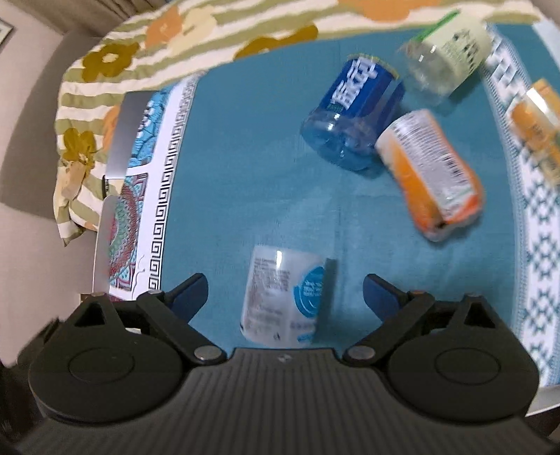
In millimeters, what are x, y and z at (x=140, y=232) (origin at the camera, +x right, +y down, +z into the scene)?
(-206, 26, 336)

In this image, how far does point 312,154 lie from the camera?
0.250 metres

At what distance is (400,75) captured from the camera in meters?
0.227

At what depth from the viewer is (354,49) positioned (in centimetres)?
26.0

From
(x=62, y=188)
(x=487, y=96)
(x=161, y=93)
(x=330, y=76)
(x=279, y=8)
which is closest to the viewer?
(x=487, y=96)

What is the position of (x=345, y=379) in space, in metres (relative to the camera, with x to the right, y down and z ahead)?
(0.013, 0.035, 0.047)

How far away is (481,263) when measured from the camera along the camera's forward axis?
0.166 meters

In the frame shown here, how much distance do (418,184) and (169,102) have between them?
394 mm

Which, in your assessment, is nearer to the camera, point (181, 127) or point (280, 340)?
point (280, 340)

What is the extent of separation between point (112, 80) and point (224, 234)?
1.054 m

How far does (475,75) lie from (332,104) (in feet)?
0.582

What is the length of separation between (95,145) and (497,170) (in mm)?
1136

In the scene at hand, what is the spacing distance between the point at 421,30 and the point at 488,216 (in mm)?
246

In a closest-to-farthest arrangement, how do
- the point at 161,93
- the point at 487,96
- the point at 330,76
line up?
1. the point at 487,96
2. the point at 330,76
3. the point at 161,93

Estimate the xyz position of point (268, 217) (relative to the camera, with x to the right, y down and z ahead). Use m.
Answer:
(-0.014, 0.002, 0.255)

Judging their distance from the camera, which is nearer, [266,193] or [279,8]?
[266,193]

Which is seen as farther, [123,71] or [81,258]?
[81,258]

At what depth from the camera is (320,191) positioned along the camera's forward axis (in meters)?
0.239

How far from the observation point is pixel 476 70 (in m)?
0.190

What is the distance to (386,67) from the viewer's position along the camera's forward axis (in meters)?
0.173

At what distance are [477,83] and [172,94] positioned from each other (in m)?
0.437

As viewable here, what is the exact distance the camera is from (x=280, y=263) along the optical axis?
0.177 metres

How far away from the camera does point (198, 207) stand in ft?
0.974
